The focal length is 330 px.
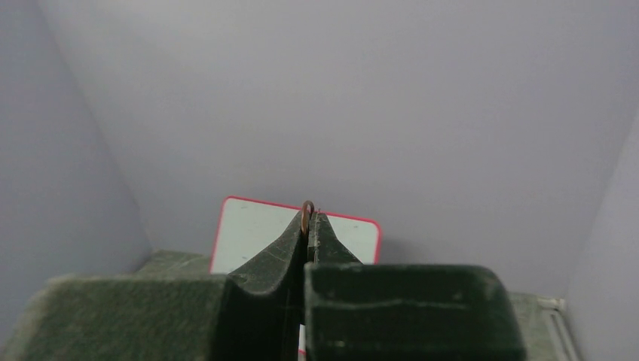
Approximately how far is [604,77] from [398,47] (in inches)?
13.52

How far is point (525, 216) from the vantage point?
69.5cm

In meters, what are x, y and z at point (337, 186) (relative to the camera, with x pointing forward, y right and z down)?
(0.787, 0.030, 0.019)

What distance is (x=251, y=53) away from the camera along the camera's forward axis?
681 millimetres

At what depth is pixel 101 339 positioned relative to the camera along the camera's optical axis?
2.9 cm

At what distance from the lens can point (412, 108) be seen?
0.649 metres

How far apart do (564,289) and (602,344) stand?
0.531 feet

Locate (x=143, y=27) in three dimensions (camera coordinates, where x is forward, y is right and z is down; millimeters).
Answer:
(717, -403, -336)

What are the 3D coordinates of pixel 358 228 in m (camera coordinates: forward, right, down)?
(0.671, 0.067, 0.101)

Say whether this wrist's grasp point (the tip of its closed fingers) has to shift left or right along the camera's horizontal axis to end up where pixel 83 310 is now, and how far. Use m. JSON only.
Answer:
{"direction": "left", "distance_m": 0.017}

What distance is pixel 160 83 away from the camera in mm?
776

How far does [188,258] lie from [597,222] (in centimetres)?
105.7

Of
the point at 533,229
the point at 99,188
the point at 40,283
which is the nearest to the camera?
the point at 533,229

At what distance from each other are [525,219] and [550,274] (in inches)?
6.61

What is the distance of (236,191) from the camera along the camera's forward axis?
0.880 meters

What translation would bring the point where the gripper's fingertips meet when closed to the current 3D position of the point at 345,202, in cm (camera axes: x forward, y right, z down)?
(65.4, 5.5, 4.0)

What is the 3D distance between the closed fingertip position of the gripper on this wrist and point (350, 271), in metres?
0.116

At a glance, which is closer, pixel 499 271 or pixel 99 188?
pixel 499 271

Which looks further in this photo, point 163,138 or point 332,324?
point 163,138

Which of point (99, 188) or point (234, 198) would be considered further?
point (99, 188)

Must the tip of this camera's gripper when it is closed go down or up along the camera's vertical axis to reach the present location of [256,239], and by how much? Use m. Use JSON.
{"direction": "down", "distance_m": 0.125}

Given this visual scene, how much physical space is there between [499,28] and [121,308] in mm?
659

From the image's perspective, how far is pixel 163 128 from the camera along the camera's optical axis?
0.843 meters

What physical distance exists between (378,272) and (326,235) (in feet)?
0.244

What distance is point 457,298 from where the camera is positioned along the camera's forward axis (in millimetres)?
31

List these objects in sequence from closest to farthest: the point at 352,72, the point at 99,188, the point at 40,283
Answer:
the point at 352,72
the point at 40,283
the point at 99,188

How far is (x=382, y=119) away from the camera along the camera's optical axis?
67.7 cm
